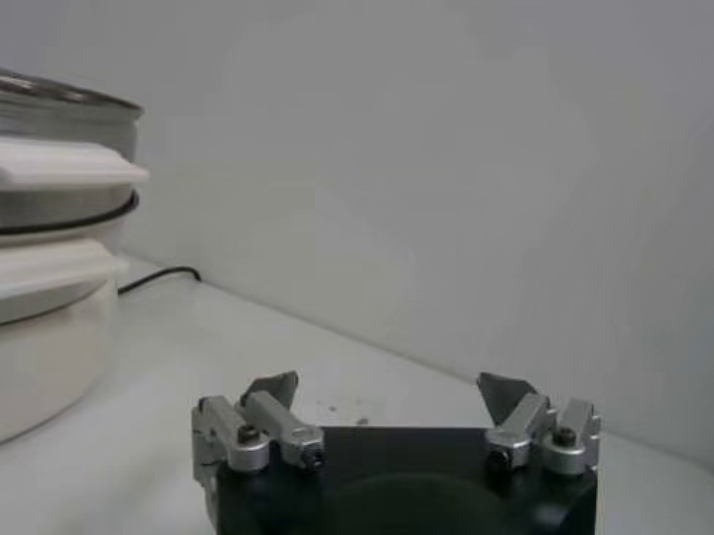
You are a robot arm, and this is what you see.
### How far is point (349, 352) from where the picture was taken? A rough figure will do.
Depth: 541 mm.

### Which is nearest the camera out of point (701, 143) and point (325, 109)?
Point (701, 143), it seems.

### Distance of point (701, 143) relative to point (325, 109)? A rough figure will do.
My estimate is 365 mm.

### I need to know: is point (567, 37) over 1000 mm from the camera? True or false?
False

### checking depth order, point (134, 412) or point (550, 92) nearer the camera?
Point (134, 412) is the nearer one.

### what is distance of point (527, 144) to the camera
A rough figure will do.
463 mm.

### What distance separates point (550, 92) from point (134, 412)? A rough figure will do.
The distance is about 454 mm.

